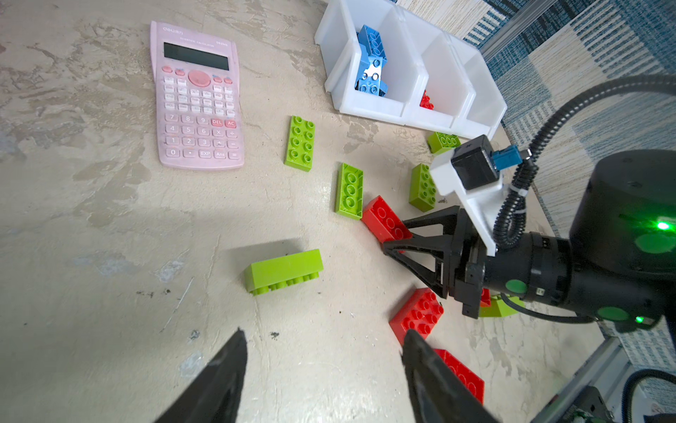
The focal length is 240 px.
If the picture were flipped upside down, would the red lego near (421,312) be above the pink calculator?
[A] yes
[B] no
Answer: A
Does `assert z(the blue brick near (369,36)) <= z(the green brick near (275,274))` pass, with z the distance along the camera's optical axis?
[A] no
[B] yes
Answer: A
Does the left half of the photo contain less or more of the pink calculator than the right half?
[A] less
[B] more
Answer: B
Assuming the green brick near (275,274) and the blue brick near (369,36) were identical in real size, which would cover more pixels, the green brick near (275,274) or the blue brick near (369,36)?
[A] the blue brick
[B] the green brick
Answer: B
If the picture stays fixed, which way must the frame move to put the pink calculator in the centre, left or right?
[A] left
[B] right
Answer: A
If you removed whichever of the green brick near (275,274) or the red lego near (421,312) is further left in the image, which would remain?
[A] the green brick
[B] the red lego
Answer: B
